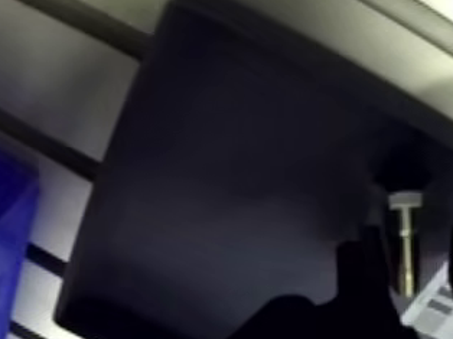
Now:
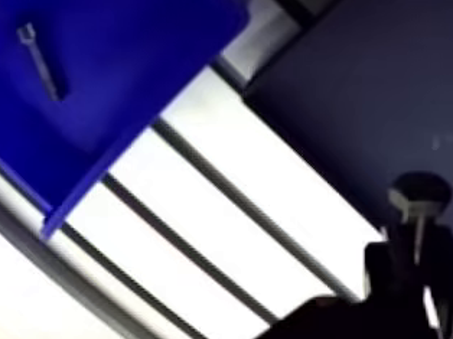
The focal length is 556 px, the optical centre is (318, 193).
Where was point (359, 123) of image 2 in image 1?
[231, 295]
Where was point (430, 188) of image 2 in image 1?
moved
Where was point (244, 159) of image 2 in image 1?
out of view
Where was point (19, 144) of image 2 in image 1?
out of view
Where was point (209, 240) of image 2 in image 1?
out of view
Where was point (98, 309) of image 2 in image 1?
out of view
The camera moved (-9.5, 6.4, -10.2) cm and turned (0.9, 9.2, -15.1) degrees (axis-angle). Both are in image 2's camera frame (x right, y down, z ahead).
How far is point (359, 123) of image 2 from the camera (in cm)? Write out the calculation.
Match in image 1: (231, 295)
Lens distortion: small
Without the rotation = (231, 295) rotated by (-0.9, -9.2, 15.1) degrees = (111, 269)
Disparity in x = 111 - 359 = -248 px
Pixels from centre = 111 - 318 = -207 px
Depth = (focal length · move right - pixels from centre · move ahead) / disparity = (556 · (-9.5) - (-207) · (-10.2)) / (-248) = (-5282 - 2111.4) / (-248) = -7393.4 / (-248) = 29.8 cm
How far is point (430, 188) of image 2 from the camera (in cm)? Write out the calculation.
Match in image 1: it moved, so can't triangulate
Depth by eye ≈ 16.4 cm
